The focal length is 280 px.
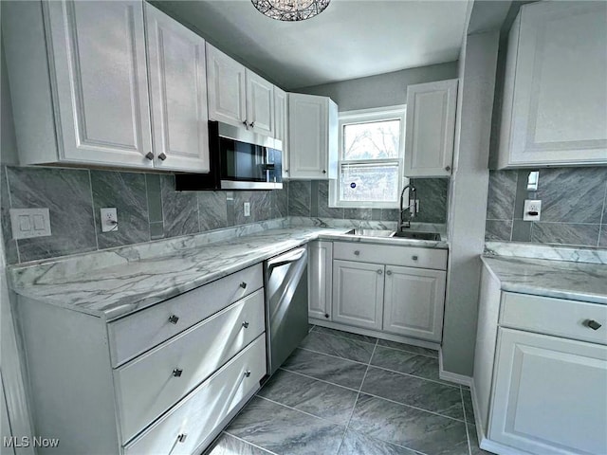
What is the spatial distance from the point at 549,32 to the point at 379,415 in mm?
2185

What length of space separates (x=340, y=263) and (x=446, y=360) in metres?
1.04

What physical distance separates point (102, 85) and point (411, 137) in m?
2.06

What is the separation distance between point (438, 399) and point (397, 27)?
8.25 ft

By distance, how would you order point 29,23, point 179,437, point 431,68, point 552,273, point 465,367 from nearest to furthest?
point 29,23 < point 179,437 < point 552,273 < point 465,367 < point 431,68

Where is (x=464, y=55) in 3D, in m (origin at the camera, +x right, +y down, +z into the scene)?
(0.98, -1.05, 1.70)

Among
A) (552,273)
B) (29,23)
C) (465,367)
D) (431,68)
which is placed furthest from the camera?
(431,68)

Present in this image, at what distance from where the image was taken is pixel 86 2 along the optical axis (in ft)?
3.42

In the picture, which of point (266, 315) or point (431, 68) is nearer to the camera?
point (266, 315)

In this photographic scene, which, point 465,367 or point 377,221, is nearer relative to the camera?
point 465,367

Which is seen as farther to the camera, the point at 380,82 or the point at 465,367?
the point at 380,82

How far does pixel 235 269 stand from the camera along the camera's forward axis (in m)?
1.45

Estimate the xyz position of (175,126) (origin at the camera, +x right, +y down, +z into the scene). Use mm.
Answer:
(-662, -524, 1441)

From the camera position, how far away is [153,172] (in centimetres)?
164

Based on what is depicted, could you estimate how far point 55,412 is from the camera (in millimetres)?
1104

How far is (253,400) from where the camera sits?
5.69 ft

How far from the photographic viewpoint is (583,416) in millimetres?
1168

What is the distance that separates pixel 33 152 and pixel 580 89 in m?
2.40

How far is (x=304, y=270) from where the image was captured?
2.24 m

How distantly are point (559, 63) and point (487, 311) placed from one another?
130 centimetres

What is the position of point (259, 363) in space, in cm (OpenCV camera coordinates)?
(-27, 85, 173)

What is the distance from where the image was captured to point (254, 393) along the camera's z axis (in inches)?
69.8

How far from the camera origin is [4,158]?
1.08 meters
